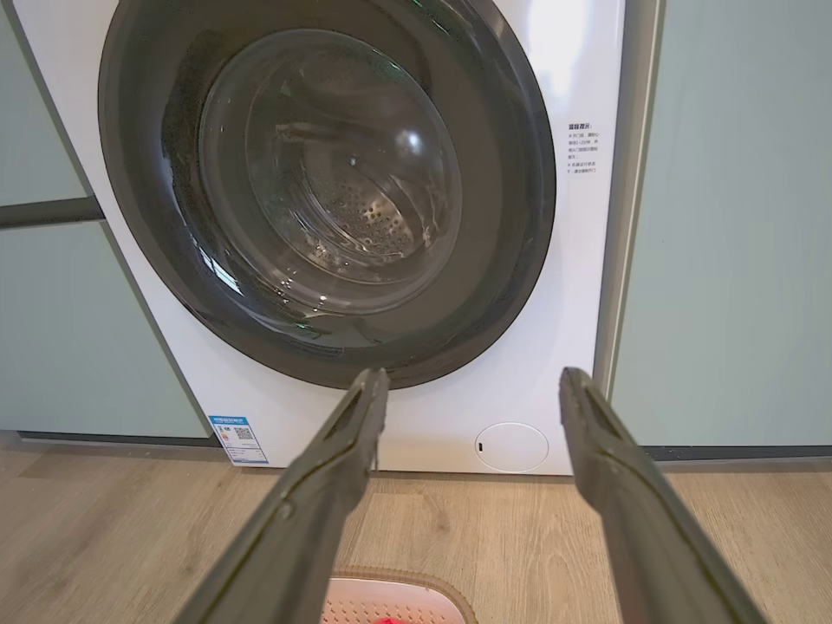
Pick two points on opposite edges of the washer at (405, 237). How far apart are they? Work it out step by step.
Actual size ~ 60.2 cm
Opposite edges: (114, 237), (604, 237)
Size in pixels = 604 - 114 = 490 px
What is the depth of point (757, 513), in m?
0.625
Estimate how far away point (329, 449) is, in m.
0.083
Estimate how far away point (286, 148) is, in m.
0.482
